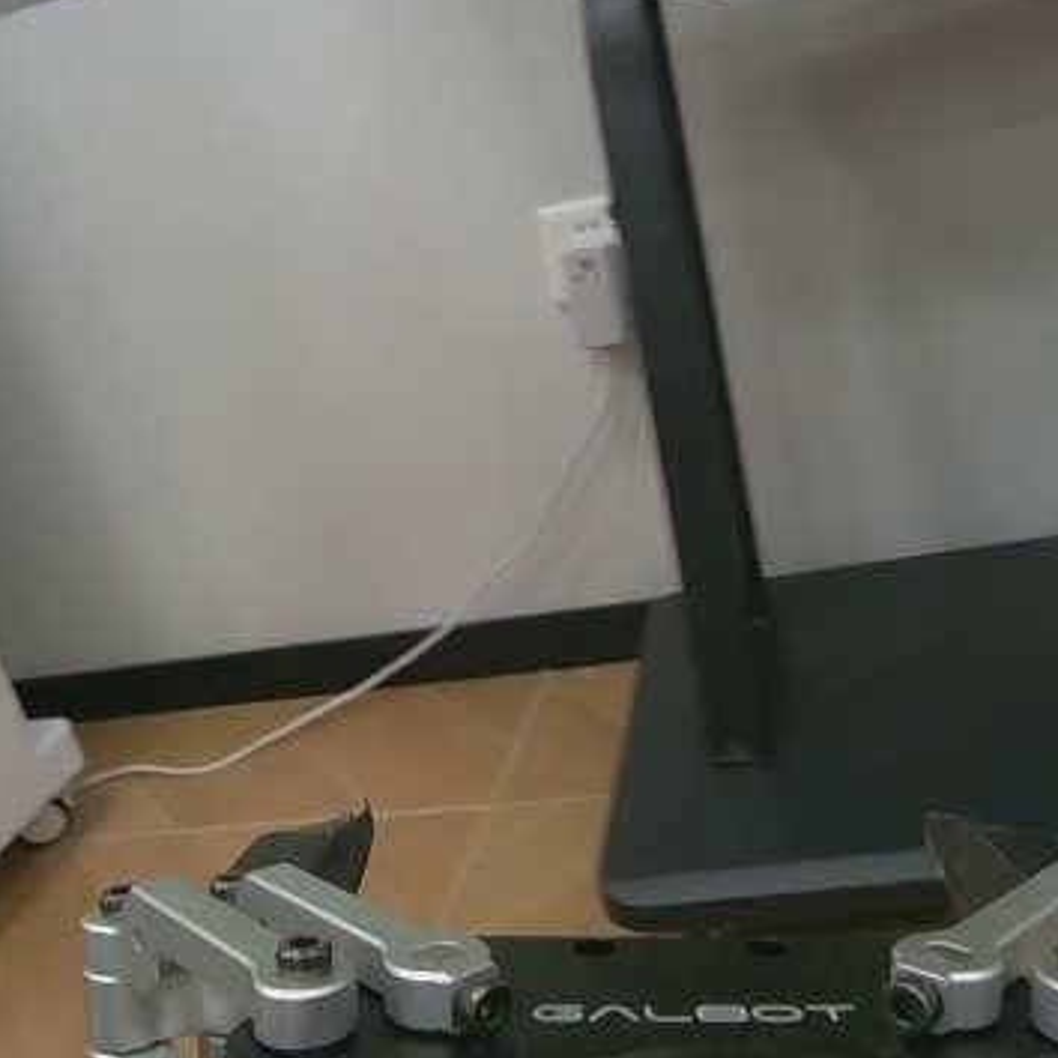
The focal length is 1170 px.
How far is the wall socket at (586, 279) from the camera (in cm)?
97.4
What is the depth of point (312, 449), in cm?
111.5
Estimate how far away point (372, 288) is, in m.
1.039
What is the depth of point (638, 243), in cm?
70.5
